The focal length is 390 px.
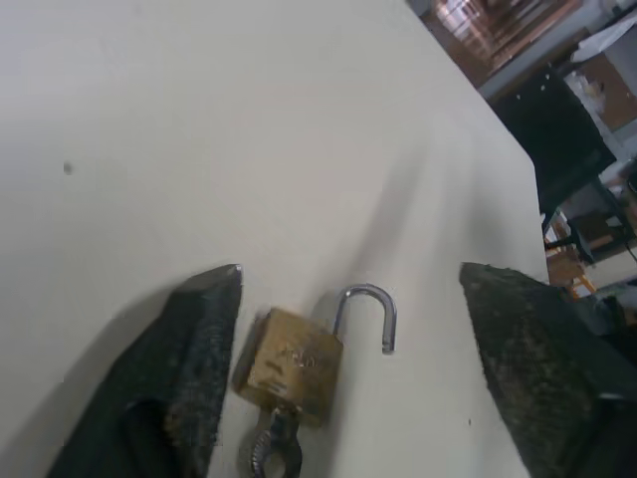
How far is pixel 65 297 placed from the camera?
0.092 m

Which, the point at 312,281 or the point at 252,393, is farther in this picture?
the point at 312,281

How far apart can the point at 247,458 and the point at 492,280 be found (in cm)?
7.5

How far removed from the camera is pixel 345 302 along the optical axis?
14.5 centimetres

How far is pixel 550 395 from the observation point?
0.066 m

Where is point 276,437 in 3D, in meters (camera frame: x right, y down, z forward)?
(-0.011, 0.051, 0.101)

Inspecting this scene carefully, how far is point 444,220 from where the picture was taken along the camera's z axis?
25.6 cm

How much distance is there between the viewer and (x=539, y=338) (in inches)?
2.74

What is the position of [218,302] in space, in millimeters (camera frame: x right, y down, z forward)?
(-22, 13, 85)

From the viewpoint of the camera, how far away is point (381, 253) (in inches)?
7.45

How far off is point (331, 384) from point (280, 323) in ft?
0.077

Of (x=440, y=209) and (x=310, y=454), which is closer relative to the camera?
(x=310, y=454)

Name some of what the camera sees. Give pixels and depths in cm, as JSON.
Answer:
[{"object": "brass padlock", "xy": [294, 367], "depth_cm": 10.8}, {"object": "key", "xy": [274, 447], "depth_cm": 10.0}]

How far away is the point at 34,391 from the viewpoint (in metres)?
0.081

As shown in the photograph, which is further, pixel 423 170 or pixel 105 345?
pixel 423 170

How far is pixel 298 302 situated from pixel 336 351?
0.024 meters

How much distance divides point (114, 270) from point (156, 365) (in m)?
0.049

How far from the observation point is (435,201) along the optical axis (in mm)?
262
